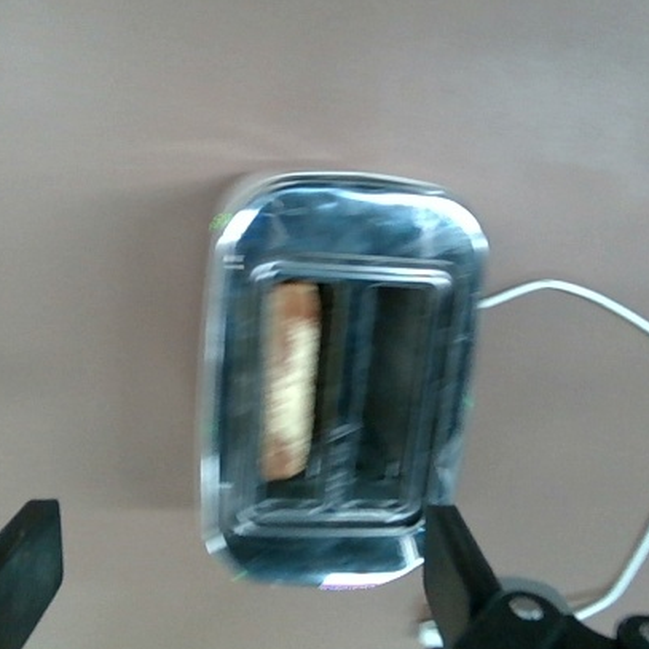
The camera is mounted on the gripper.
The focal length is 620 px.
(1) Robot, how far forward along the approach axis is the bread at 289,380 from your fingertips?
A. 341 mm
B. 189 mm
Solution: B
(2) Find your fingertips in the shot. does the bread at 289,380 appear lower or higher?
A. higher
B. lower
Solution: A
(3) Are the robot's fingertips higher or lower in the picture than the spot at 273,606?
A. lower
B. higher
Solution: B
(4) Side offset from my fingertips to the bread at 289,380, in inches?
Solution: right 0.5 in
